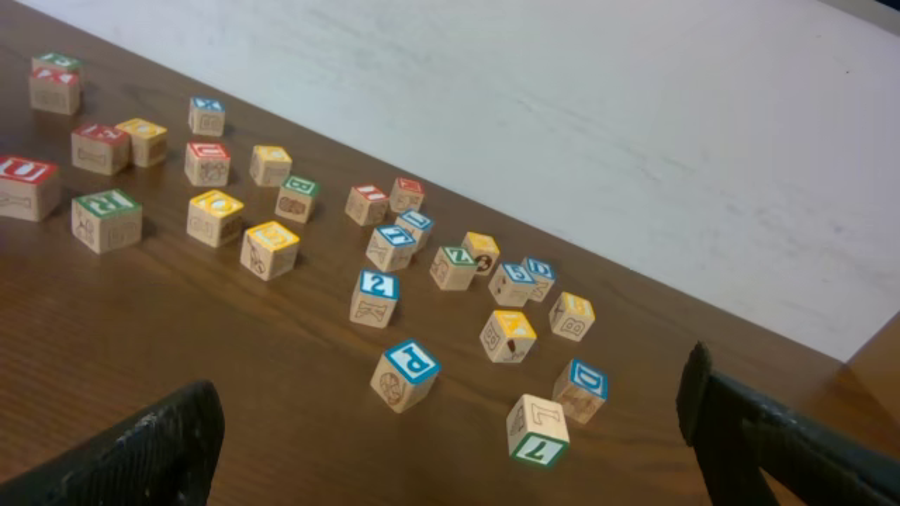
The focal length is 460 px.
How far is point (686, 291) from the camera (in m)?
0.637
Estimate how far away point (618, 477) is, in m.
0.324
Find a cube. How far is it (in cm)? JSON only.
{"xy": [408, 370], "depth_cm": 28.9}
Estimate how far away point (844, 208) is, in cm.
54.9
